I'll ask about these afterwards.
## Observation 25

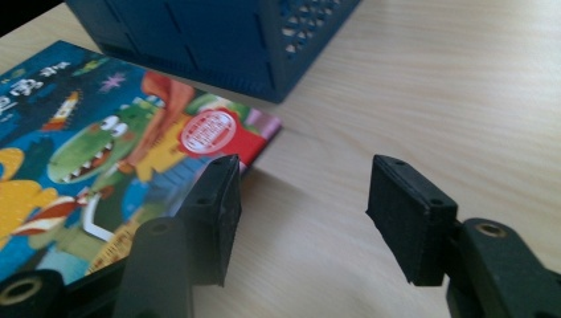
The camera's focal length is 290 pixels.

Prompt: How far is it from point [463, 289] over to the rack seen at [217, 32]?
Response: 8.1in.

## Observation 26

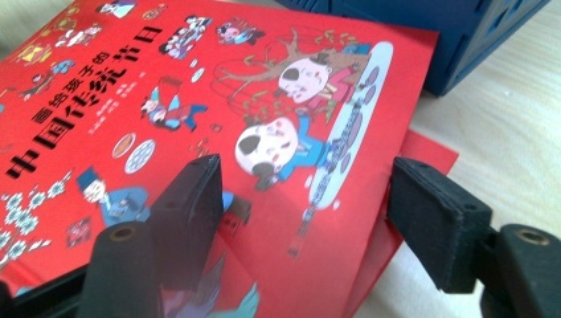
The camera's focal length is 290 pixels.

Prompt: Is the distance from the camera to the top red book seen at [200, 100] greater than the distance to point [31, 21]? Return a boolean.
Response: False

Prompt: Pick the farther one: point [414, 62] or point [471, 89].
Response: Point [471, 89].

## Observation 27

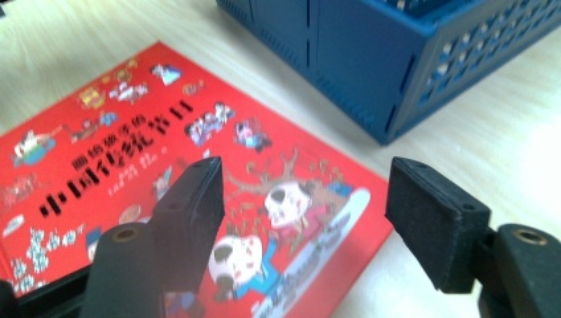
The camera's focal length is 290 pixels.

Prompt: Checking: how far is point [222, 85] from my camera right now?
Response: 8.5in.

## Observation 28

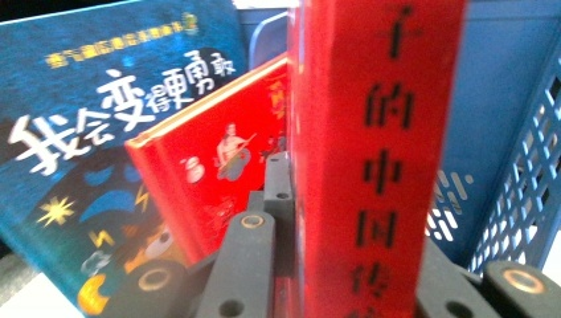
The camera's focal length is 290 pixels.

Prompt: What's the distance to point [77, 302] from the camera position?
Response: 7.3in.

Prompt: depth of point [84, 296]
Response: 7.3in.

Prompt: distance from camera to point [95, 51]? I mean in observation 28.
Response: 6.7in.

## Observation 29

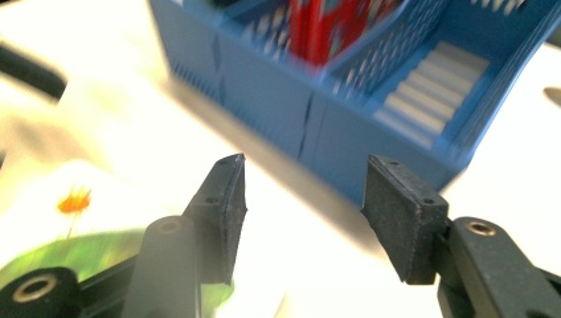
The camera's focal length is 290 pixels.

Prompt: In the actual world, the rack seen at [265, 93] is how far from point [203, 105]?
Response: 3.7in.

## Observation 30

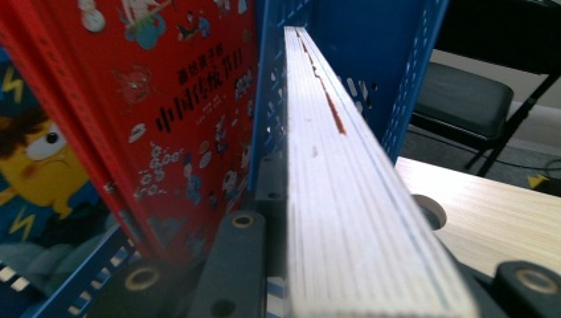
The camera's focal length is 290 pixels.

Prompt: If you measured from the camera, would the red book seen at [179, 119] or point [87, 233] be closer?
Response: The red book seen at [179, 119].

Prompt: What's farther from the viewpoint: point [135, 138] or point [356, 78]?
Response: Point [356, 78].

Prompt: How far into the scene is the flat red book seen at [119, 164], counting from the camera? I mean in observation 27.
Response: 7.3in.

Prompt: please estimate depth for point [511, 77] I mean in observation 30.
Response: 52.2in.

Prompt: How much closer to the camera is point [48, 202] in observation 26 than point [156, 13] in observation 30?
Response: 1.1in.

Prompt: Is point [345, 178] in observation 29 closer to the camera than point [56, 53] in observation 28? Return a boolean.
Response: False

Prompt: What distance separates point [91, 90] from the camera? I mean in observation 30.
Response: 5.0in.

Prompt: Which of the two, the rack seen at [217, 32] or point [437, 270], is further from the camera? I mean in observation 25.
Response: The rack seen at [217, 32].

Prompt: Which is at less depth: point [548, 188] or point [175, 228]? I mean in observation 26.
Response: Point [175, 228].

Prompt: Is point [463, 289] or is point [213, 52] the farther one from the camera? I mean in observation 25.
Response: Point [213, 52].

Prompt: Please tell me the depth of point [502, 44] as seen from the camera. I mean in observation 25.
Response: 9.2in.

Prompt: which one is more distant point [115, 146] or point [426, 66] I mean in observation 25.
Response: Point [426, 66].

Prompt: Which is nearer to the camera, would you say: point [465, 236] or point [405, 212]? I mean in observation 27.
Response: Point [465, 236].

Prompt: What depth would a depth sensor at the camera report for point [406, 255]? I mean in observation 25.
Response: 3.1in.

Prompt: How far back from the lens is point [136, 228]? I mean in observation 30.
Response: 7.8in.

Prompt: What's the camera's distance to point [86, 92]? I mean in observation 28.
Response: 6.7in.

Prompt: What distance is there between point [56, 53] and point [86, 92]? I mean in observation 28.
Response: 0.9in.

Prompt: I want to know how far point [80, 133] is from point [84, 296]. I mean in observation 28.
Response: 4.2in.

